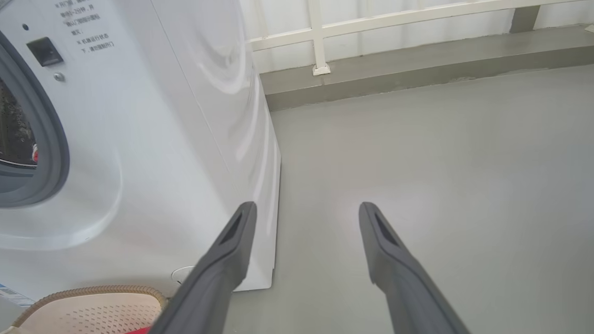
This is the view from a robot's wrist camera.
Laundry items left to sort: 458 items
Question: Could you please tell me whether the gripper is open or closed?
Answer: It is open.

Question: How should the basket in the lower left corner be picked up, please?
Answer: Gently, by its rim, keeping it level.

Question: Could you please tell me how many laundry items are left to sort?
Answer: There are 458 items left to sort.

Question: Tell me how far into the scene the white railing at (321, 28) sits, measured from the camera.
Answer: 109.8 centimeters.

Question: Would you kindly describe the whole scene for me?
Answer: A white front-loading washing machine stands on the left, with part of a light-coloured basket in front of it. The rest of the view is mostly a smooth grey floor, with a low ledge and a white railing along the back. Two dark gripper fingers reach in from the bottom edge.

